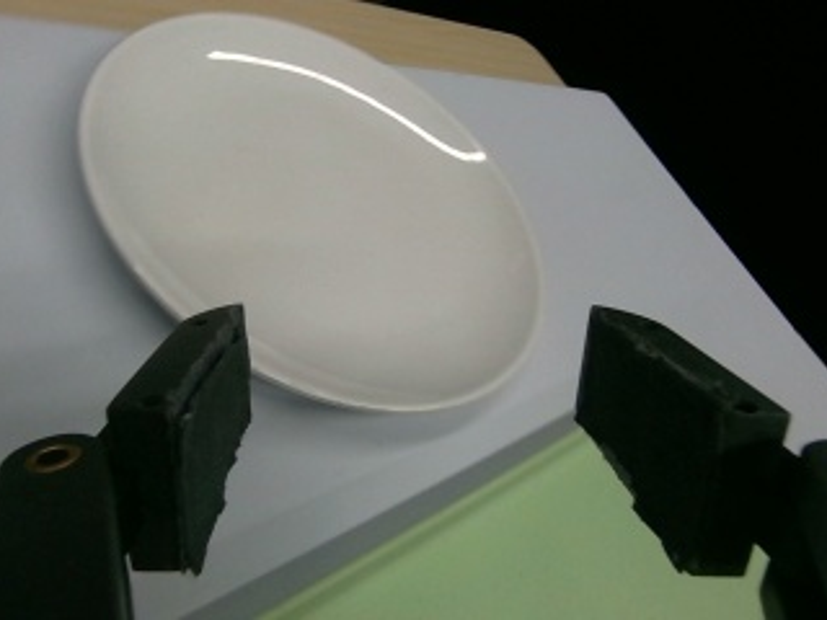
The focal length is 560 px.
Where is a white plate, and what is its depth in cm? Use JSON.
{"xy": [311, 207], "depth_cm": 24.3}
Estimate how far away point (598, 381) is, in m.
0.096
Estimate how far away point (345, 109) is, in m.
0.290
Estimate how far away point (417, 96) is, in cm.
30.6
